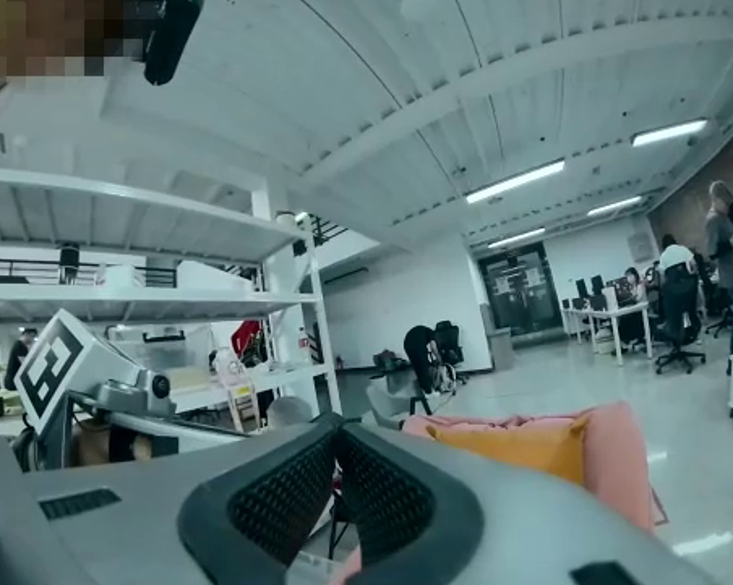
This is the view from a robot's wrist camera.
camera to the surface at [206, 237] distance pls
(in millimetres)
About 1214 mm
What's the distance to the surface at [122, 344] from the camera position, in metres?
About 0.648 m
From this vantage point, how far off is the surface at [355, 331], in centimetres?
About 533.6 cm
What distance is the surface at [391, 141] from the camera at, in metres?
About 1.951 m
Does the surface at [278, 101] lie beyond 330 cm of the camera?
No
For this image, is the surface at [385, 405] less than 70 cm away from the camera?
No
